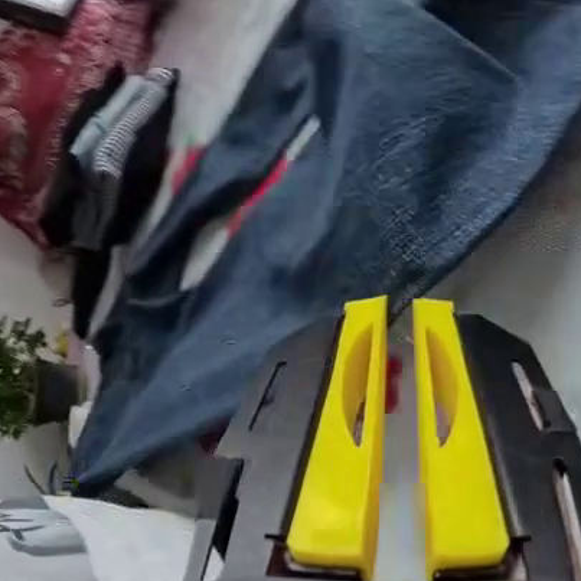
measured distance the point at [404, 389] to the point at [567, 247] (millimetres):
132
measured distance the point at [54, 270] to the point at [493, 388] (millimetres):
1855
measured distance the point at [94, 13] to the point at [402, 413] (millimetres):
1915
estimated depth of the point at [54, 270] (millimetres):
1605
camera-nearest of the point at [404, 389] and the point at [94, 13]:
point at [404, 389]
the point at [506, 381] vs the point at [567, 247] farther:
point at [567, 247]
